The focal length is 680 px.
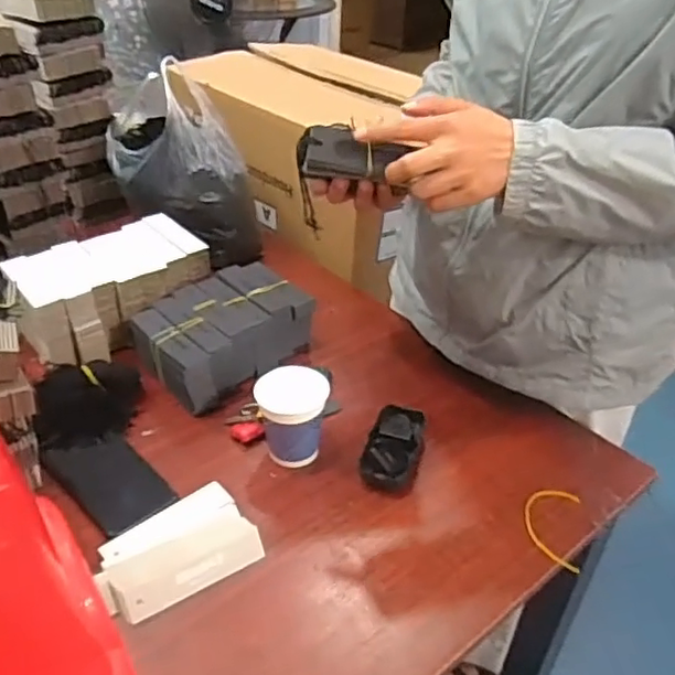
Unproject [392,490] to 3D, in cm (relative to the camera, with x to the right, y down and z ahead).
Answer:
(5.7, 15.8, 70.1)

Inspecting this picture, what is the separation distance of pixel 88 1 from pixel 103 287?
1.584 feet

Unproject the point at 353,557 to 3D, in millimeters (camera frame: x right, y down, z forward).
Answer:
(15, 206, 632)

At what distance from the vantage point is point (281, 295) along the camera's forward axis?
855 millimetres

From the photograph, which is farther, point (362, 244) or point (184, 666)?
point (362, 244)

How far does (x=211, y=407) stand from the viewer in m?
0.793

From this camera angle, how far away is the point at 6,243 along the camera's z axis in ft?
3.232

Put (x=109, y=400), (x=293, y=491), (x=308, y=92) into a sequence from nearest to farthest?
(x=293, y=491), (x=109, y=400), (x=308, y=92)

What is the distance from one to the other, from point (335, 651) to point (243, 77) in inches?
38.98

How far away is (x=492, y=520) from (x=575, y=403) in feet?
0.589

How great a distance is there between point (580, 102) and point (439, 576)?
451 millimetres

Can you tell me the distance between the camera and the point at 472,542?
2.129 ft

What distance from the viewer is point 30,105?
894 mm

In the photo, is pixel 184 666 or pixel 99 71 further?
pixel 99 71

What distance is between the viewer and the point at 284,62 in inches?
50.25

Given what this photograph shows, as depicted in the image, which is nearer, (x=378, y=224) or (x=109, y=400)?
(x=109, y=400)

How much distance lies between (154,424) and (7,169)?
0.432 m

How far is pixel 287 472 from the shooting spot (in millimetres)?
719

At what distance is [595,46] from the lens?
58.8 centimetres

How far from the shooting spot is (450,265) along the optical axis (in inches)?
29.71

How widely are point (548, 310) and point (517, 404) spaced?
0.158m

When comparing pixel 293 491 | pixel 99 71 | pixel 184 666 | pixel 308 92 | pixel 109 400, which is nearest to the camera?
pixel 184 666

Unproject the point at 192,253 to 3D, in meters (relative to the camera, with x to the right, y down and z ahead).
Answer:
(-0.193, -0.112, 0.899)
